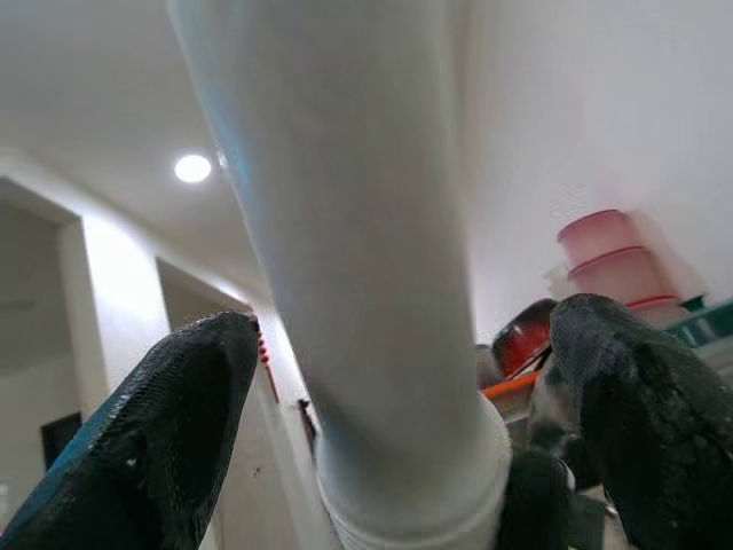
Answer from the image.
Question: Depth reading at the point at (x=677, y=347)? Roughly is fine. Reply in plain English.
Answer: The point at (x=677, y=347) lies at roughly 71 mm from the camera.

Question: How far away does the point at (x=254, y=227) sit from the point where this was shot? Roughly is fine. Reply in plain English.
Answer: Measured from the camera, the point at (x=254, y=227) is 74 mm away.

Question: how far away is the point at (x=371, y=246) from the point at (x=677, y=347)
Roughly is fine. Reply in plain English.
Answer: A string stretched from the point at (x=677, y=347) to the point at (x=371, y=246) would measure 50 mm.

Question: Say how far the point at (x=647, y=337) is from the point at (x=497, y=433). Roughly is fine. Reply in plain English.
Answer: The point at (x=497, y=433) lies at a distance from the point at (x=647, y=337) of about 32 mm.

Question: What's the depth of the point at (x=647, y=337) in this frame? Roughly is fine. Reply in plain English.
Answer: The z-distance from the camera to the point at (x=647, y=337) is 74 mm.

Question: I'd like the distance from the camera to the point at (x=497, y=433). Roughly is fine. Reply in plain English.
Answer: The point at (x=497, y=433) sits 88 mm from the camera.

Question: At what distance from the camera does the point at (x=371, y=246) appear? Roughly is fine. Reply in plain English.
Answer: Relative to the camera, the point at (x=371, y=246) sits at a depth of 67 mm.

